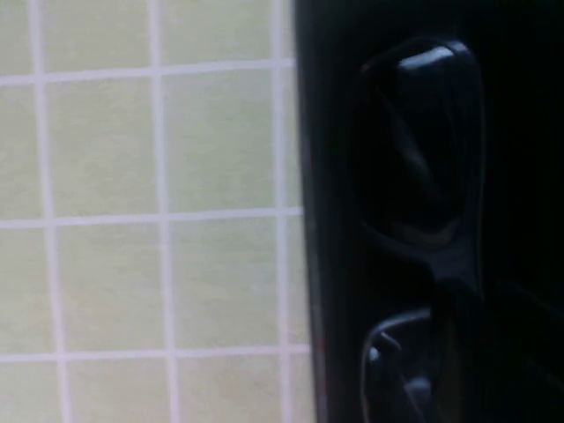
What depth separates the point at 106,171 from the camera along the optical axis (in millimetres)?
175

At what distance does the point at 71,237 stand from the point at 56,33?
0.07 meters

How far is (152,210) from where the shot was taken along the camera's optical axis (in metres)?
0.18

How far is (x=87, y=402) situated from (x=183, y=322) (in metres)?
0.04

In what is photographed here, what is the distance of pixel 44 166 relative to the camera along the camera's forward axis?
0.579ft

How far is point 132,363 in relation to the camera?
184 mm

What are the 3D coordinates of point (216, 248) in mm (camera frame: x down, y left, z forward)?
(8, 21, 177)

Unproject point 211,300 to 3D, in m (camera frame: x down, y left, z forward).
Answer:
(0.026, 0.023, 0.179)

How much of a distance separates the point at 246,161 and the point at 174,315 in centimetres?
5.7

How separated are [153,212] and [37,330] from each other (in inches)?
2.29

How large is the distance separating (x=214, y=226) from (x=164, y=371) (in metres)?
0.05

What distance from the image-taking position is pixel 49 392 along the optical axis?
0.19m

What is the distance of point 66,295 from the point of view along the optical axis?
18.2 cm

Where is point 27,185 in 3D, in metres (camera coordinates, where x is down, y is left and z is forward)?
(-0.012, 0.083, 0.178)

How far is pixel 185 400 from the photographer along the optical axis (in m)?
0.18

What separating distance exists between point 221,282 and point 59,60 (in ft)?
0.29

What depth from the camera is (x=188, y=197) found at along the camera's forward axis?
0.17 m

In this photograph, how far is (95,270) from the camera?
0.592ft
